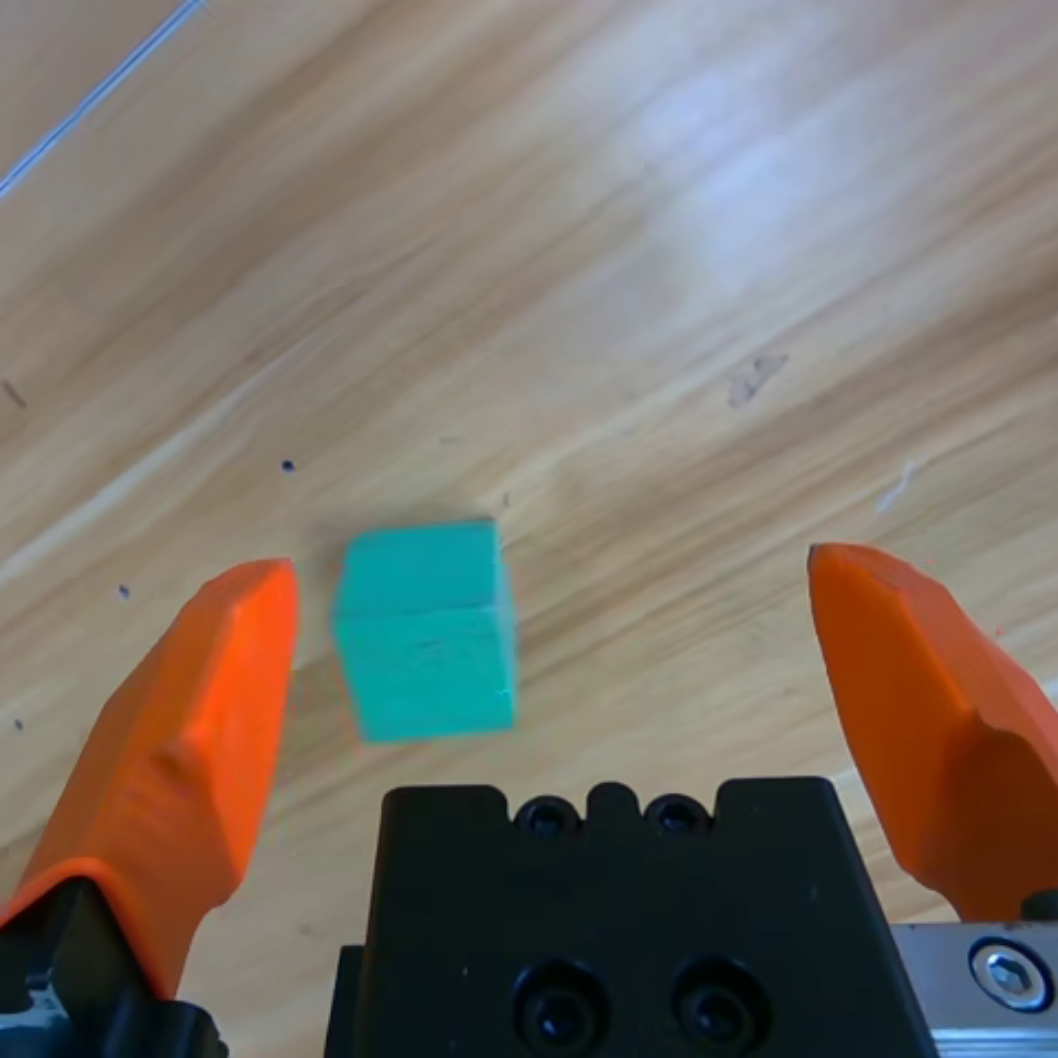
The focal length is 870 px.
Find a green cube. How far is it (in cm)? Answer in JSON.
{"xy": [422, 618], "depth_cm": 20.6}
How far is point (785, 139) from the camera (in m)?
0.186
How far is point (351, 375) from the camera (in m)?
0.216
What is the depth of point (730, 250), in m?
0.199
